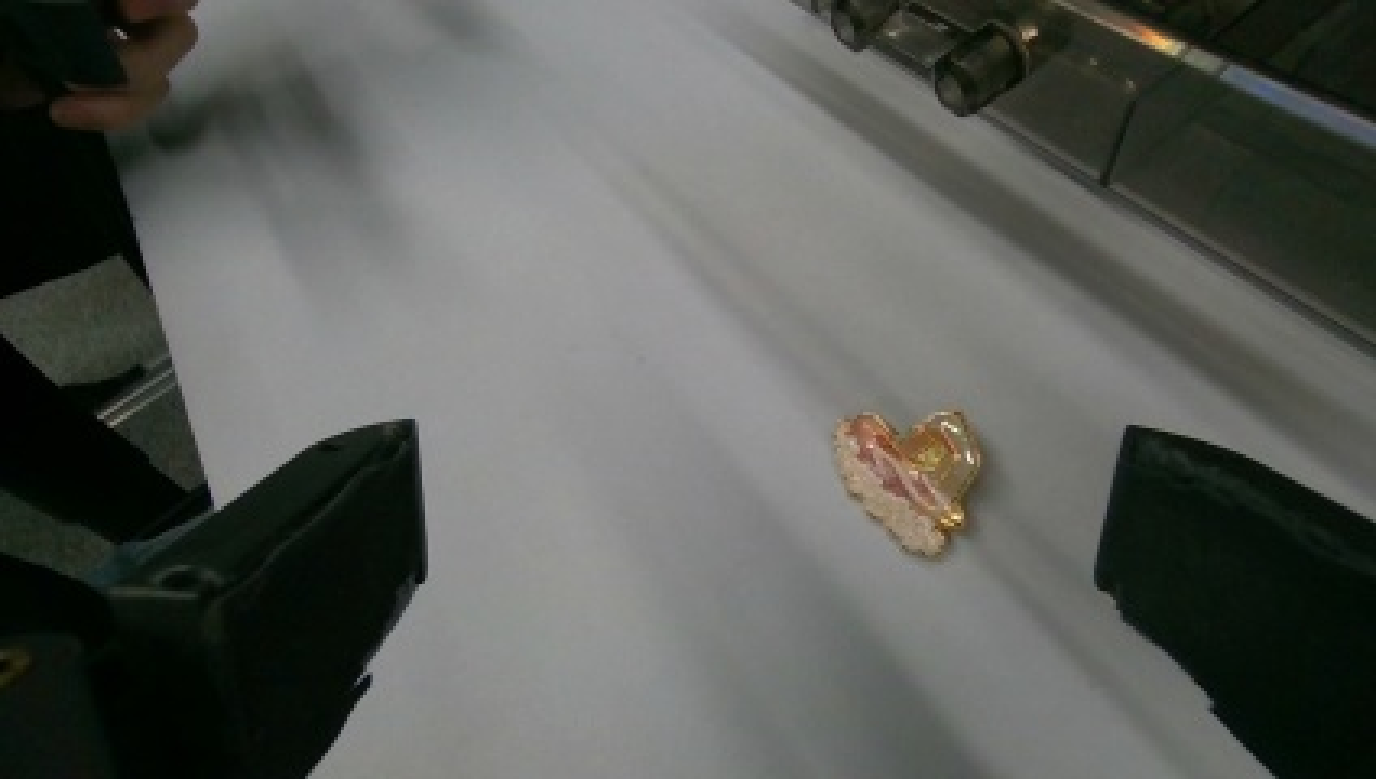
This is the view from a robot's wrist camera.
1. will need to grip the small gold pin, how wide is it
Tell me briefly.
0.028 metres, roughly.
